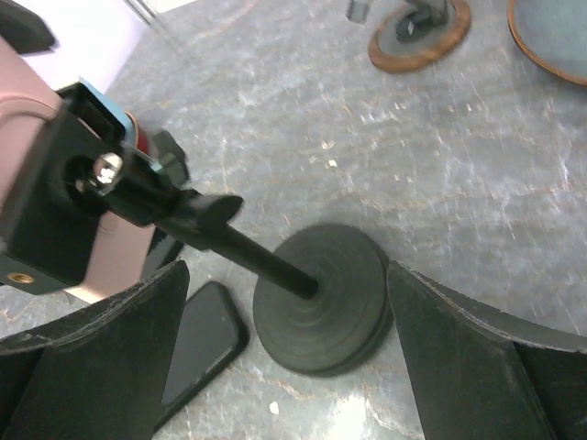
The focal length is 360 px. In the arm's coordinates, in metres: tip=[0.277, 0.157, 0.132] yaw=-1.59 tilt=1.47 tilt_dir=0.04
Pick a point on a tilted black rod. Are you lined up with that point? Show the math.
Tilted black rod: pixel (257, 257)
Where the gripper would land if it went straight down: (372, 334)
Gap right in the image ~ -0.033 m
Gap up in the image ~ 0.026 m
Image right, in the arm's axes = (cos(yaw), sin(yaw)) = (cos(-1.59), sin(-1.59)) = (-0.019, -1.000)
Image up, in the arm's axes = (-sin(yaw), cos(yaw)) = (1.000, -0.019)
Move = gap right * image right + gap up * image up = -0.033 * (-0.019, -1.000) + 0.026 * (1.000, -0.019) = (0.027, 0.033) m
Target = tip + move = (0.277, 0.157) + (0.027, 0.033) = (0.304, 0.190) m
Length of the move = sqrt(0.027**2 + 0.033**2) = 0.043 m
Lined up (within 0.02 m)? 0.043 >= 0.02, so no
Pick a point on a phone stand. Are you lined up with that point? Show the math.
Phone stand: pixel (321, 297)
Where the gripper would land if it went straight down: (372, 334)
Gap right in the image ~ -0.032 m
Gap up in the image ~ 0.029 m
Image right, in the arm's axes = (cos(yaw), sin(yaw)) = (cos(-1.59), sin(-1.59)) = (-0.019, -1.000)
Image up, in the arm's axes = (-sin(yaw), cos(yaw)) = (1.000, -0.019)
Move = gap right * image right + gap up * image up = -0.032 * (-0.019, -1.000) + 0.029 * (1.000, -0.019) = (0.030, 0.031) m
Target = tip + move = (0.277, 0.157) + (0.030, 0.031) = (0.307, 0.188) m
Length of the move = sqrt(0.030**2 + 0.031**2) = 0.043 m
Lined up (within 0.02 m)? 0.043 >= 0.02, so no
